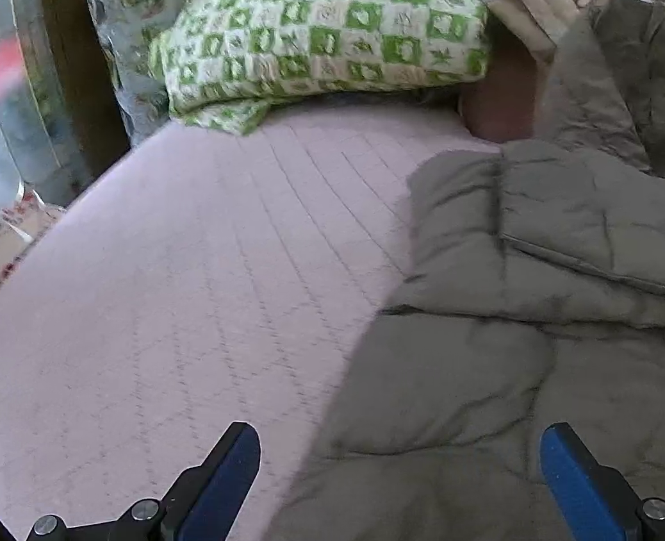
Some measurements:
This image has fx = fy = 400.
Give me the depth of the green-and-white checked pillow located at (327, 33).
42.2 centimeters.
Distance between point (266, 196) and point (275, 22) please
25.6 centimeters.
The coat located at (596, 379) — depth?
16.4 centimeters.
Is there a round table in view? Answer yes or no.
No.
How far does the camera sit from point (323, 124)?
50.8 centimeters.
